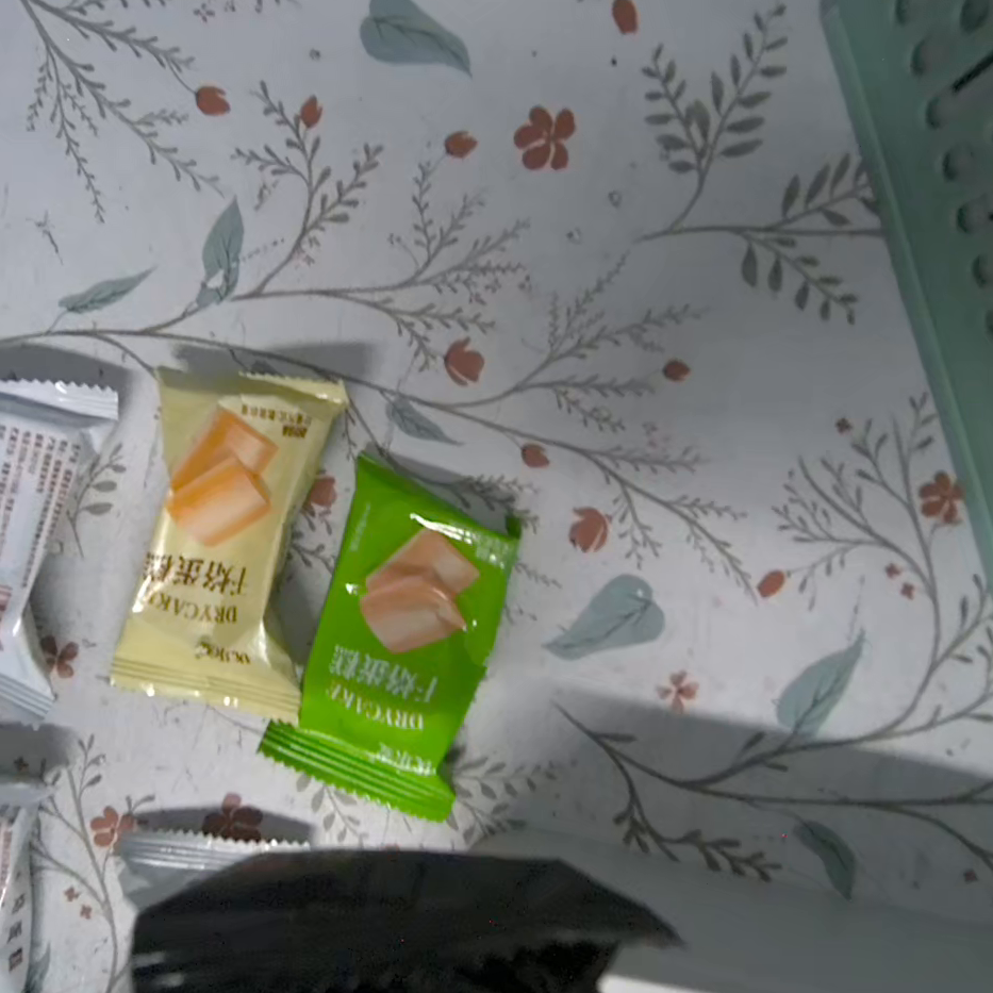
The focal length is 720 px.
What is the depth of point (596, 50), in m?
0.195
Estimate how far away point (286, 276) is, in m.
0.201
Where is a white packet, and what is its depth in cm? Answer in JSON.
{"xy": [9, 439], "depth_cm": 18.9}
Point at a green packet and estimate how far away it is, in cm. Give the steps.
Pixel: (420, 576)
Edge pixels: (351, 791), (450, 505)
Span in the image = sqrt((450 - 351)**2 + (791 - 505)**2) = 303 px
True span ~ 7.7 cm
Depth = focal length * true span / span in the image = 720 * 7.7 / 303 = 18.3 cm
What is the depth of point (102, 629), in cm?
20.9
